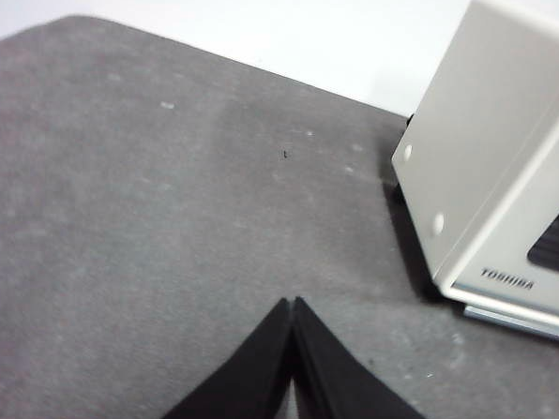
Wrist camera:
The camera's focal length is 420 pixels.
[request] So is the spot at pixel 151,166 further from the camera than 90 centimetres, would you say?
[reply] No.
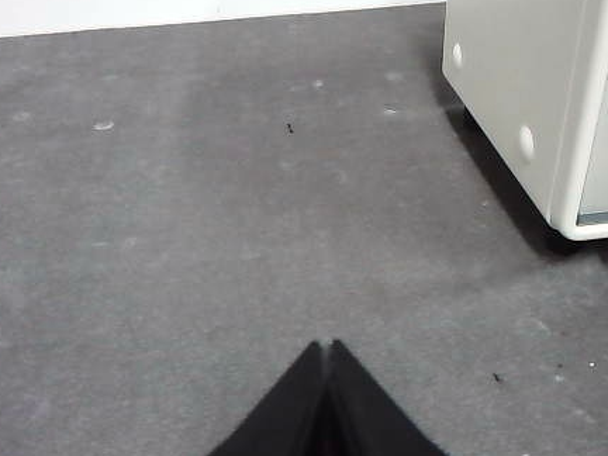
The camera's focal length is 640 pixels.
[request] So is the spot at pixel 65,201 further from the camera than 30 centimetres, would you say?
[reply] Yes.
